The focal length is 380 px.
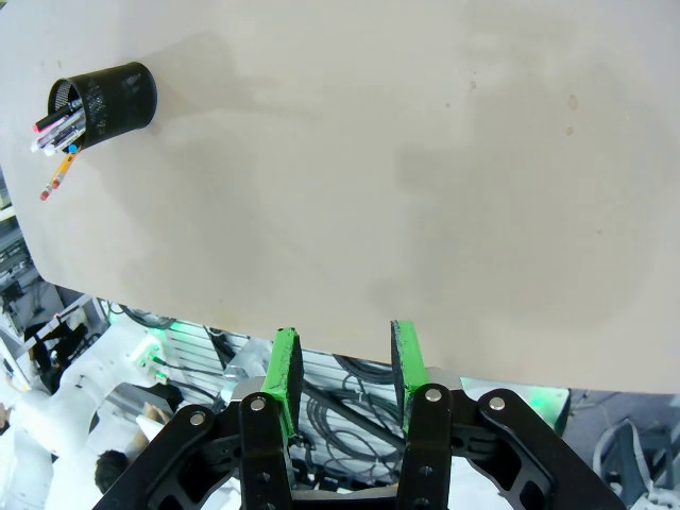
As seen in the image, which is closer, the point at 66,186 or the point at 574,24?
the point at 574,24

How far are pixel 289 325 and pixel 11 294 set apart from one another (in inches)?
89.22

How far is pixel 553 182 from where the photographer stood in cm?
26.9

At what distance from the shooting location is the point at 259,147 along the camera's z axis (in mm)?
346

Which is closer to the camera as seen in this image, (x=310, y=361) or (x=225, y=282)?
(x=225, y=282)

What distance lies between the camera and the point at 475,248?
0.322 metres

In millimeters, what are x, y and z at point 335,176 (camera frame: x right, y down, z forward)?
(-5, -77, 336)

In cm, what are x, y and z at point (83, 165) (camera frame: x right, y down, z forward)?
(-36.9, -14.1, 45.3)

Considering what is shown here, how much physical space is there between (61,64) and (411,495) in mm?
606

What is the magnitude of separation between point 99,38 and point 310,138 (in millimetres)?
312

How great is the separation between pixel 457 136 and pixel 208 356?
0.694 m

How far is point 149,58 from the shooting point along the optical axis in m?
0.336

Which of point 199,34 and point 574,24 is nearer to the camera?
point 574,24

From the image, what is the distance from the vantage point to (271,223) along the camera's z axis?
0.385 metres

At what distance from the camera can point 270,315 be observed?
0.450 metres

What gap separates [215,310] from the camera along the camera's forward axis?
485 mm

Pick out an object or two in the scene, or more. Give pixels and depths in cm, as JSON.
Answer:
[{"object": "pen holder", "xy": [107, 98], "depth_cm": 28.5}]

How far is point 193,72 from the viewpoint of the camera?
0.329 metres
